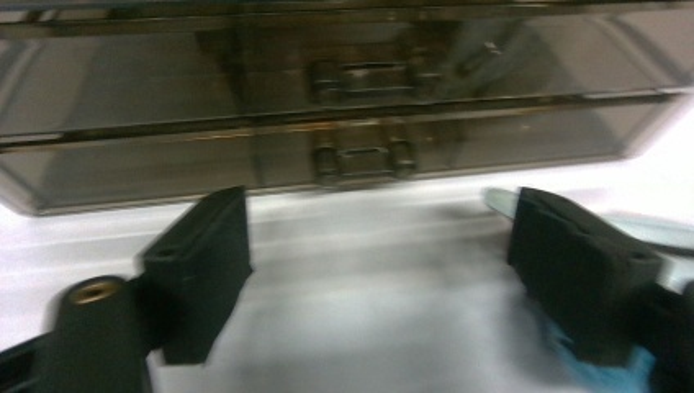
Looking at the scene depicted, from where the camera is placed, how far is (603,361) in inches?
2.60

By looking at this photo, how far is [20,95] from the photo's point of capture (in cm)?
8.7

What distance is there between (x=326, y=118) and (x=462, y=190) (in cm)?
6.3

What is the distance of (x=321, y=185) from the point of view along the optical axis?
12.3cm

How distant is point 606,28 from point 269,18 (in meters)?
0.089

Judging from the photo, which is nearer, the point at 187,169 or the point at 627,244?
the point at 627,244

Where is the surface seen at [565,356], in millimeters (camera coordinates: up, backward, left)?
(-47, -103, -64)

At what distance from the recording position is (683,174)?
0.146 m

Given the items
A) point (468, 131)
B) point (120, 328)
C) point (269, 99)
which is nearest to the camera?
point (120, 328)

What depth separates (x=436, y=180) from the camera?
14.0 centimetres

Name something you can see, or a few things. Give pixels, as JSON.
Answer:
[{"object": "smoky clear box", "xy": [344, 105]}]

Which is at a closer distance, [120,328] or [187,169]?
[120,328]

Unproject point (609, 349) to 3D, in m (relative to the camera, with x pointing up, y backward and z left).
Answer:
(-0.029, -0.065, -0.049)

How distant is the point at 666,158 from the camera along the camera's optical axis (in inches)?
5.92

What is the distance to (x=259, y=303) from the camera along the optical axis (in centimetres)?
11.1

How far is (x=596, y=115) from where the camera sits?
4.87 inches

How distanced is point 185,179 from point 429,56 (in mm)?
87

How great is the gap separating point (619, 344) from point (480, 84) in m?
0.073
